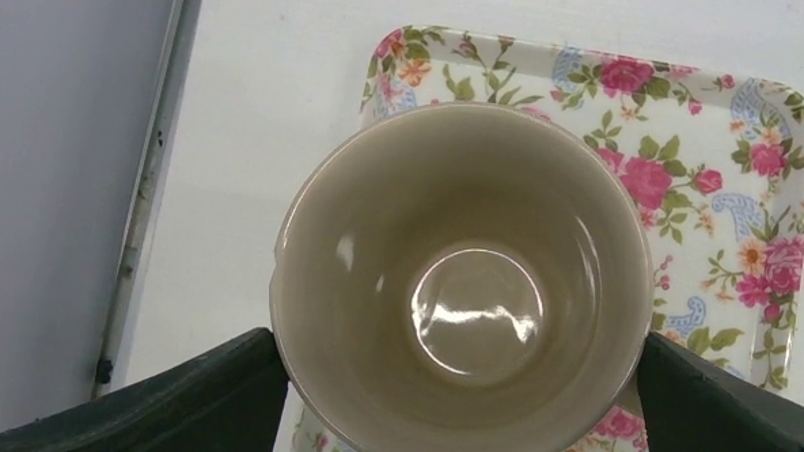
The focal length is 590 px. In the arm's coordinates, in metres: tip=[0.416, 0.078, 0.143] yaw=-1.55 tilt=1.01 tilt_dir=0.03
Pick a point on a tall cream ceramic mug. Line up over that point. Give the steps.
Tall cream ceramic mug: at (462, 288)
Spot straight below the gripper: (457, 343)
Gap right in the picture ≈ 0.001 m
Gap up in the picture ≈ 0.015 m
Picture right, in the arm's axes = (cos(yaw), sin(yaw)) = (cos(-1.55), sin(-1.55)) = (0.021, -1.000)
Picture up, in the arm's axes = (-sin(yaw), cos(yaw)) = (1.000, 0.021)
Move = gap right * picture right + gap up * picture up = 0.001 * (0.021, -1.000) + 0.015 * (1.000, 0.021) = (0.015, -0.001) m
Target = tip + move = (0.416, 0.078) + (0.015, -0.001) = (0.431, 0.077) m
Length of the move = sqrt(0.015^2 + (-0.001)^2) = 0.015 m
Lined up before moving (within 0.02 m)? 0.015 < 0.02, so yes
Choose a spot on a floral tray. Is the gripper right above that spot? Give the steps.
Floral tray: at (702, 136)
Spot straight below the gripper: (457, 343)
Gap right in the picture ≈ 0.111 m
Gap up in the picture ≈ 0.104 m
Picture right, in the arm's axes = (cos(yaw), sin(yaw)) = (cos(-1.55), sin(-1.55)) = (0.021, -1.000)
Picture up, in the arm's axes = (-sin(yaw), cos(yaw)) = (1.000, 0.021)
Move = gap right * picture right + gap up * picture up = 0.111 * (0.021, -1.000) + 0.104 * (1.000, 0.021) = (0.106, -0.109) m
Target = tip + move = (0.416, 0.078) + (0.106, -0.109) = (0.522, -0.031) m
Length of the move = sqrt(0.106^2 + (-0.109)^2) = 0.152 m
Lined up (within 0.02 m)? 0.152 >= 0.02, so no
